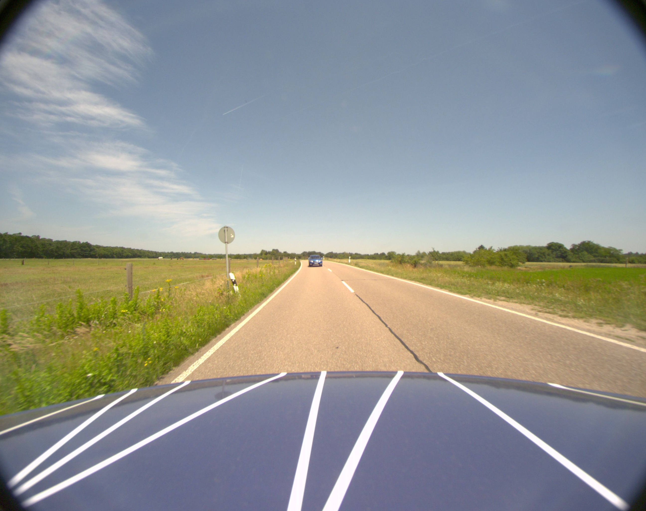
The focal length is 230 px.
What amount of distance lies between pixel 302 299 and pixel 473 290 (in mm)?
6740

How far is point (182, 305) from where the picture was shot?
24.6 feet

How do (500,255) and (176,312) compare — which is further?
(500,255)

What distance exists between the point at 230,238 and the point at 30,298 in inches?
387

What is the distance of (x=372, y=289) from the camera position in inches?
412

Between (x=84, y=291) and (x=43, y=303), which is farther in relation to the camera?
(x=84, y=291)

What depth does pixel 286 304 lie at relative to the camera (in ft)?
26.4

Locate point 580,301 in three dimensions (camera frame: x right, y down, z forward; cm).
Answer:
(762, 127, 675)

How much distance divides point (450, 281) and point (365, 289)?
392 cm

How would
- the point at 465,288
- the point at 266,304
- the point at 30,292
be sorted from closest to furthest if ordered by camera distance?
the point at 266,304
the point at 465,288
the point at 30,292

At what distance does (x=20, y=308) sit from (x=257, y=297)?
308 inches

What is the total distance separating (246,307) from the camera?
680 centimetres

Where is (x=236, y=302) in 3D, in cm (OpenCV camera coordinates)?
(-290, 146, 750)

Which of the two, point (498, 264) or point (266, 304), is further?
point (498, 264)

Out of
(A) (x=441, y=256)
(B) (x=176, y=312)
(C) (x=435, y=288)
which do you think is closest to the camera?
(B) (x=176, y=312)

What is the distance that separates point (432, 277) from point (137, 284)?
17.1 meters

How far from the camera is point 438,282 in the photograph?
10752mm

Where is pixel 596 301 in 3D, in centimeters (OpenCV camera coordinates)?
(750, 120, 626)

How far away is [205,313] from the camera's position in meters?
5.80

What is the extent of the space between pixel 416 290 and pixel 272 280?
8.17 m

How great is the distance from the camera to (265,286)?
11.1 m

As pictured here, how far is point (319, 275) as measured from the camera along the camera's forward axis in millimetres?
18251

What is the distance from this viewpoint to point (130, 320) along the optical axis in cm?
513
